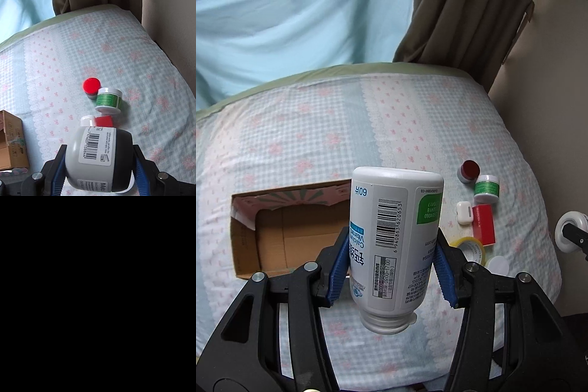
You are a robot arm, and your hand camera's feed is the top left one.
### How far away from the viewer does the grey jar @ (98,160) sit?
roughly 8.5 cm

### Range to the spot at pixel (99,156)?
roughly 8.6 cm

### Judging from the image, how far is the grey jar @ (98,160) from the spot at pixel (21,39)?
roughly 72.7 cm

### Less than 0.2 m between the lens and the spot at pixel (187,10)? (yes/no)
no

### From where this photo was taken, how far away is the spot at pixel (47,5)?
roughly 75.2 cm

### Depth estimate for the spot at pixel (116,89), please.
roughly 37.1 cm

